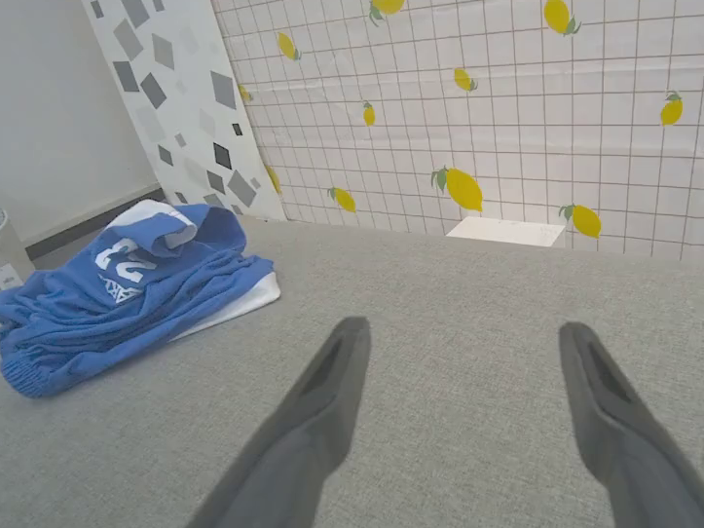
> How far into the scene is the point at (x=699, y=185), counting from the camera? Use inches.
The point at (x=699, y=185) sits about 26.6 inches away.
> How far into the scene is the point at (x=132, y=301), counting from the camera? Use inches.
The point at (x=132, y=301) sits about 15.2 inches away.
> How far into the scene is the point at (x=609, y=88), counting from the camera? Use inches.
The point at (x=609, y=88) sits about 27.8 inches away.
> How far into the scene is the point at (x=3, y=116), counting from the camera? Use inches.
The point at (x=3, y=116) sits about 67.0 inches away.
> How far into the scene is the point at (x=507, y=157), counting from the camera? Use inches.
The point at (x=507, y=157) sits about 34.3 inches away.
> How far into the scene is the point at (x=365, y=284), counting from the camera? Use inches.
The point at (x=365, y=284) sits about 15.4 inches away.
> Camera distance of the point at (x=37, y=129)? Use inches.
Estimated at 69.9 inches.
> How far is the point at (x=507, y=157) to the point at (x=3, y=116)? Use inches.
About 63.0 inches.
